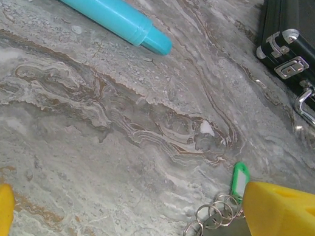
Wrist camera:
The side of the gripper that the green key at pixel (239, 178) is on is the right.
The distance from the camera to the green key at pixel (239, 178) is 26.7 cm.
